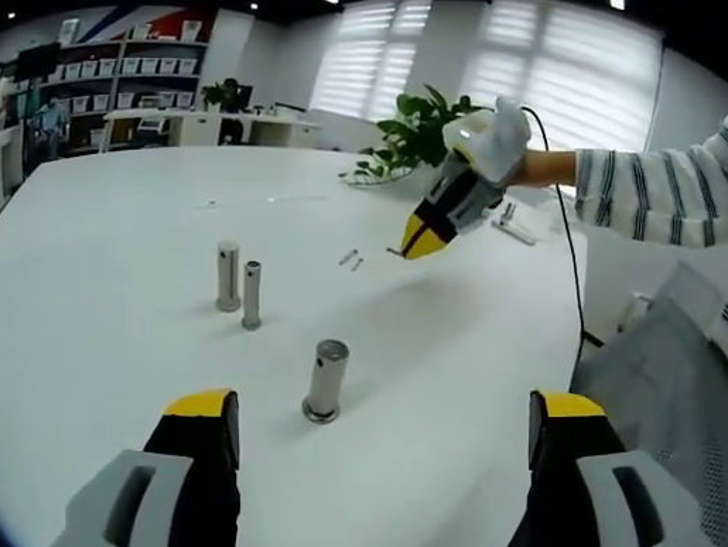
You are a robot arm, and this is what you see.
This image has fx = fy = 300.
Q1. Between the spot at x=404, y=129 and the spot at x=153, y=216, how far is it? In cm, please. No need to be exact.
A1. 70

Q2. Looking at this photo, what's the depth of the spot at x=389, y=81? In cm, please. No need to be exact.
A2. 282

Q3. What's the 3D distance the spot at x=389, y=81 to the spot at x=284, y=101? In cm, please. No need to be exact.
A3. 207

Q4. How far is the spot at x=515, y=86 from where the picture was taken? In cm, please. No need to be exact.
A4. 194

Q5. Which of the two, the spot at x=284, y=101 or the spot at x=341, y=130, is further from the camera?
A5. spot at x=284, y=101

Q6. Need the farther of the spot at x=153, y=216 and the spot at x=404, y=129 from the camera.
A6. spot at x=404, y=129

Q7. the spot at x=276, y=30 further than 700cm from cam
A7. no

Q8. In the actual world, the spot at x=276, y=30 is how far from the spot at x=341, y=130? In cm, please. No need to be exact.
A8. 279

